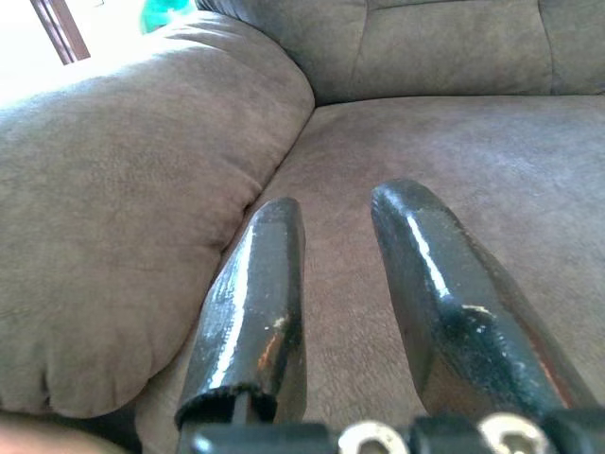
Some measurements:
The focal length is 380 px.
Next, the distance between the point at (95,103) and the point at (284,81). Measure in cm.
Answer: about 26.8 centimeters
What distance separates the point at (26,204) from the camera in cm?
Answer: about 23.1 centimeters
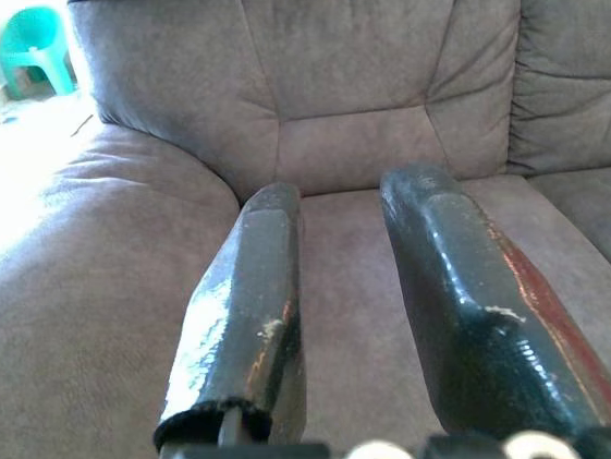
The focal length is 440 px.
Next, the distance between the point at (456,3) and the point at (517,137). Measure in cm.
Answer: about 22.9 centimeters
What distance separates the point at (517,137) from the camera in cm?
Answer: about 68.4 centimeters
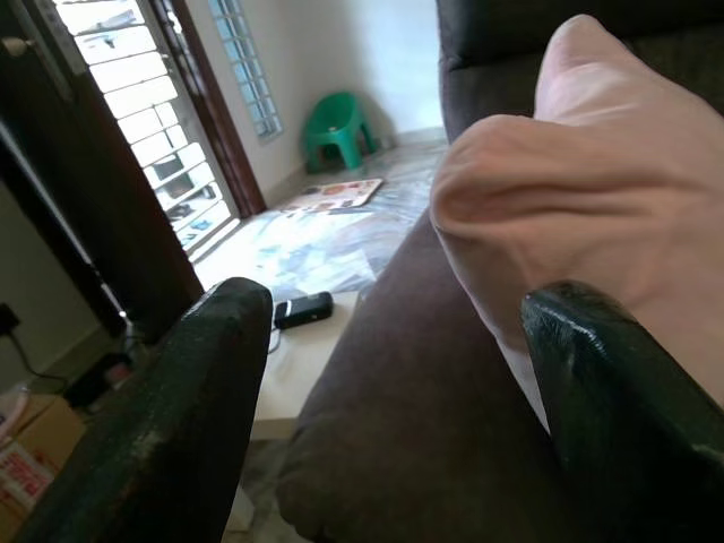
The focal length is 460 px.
Next, the distance between the point at (394,414) and the point at (378,522). Measure in cm.
Answer: about 7.5 centimeters
What distance separates the point at (286,494) from the camera in cm?
Answer: about 35.4 centimeters
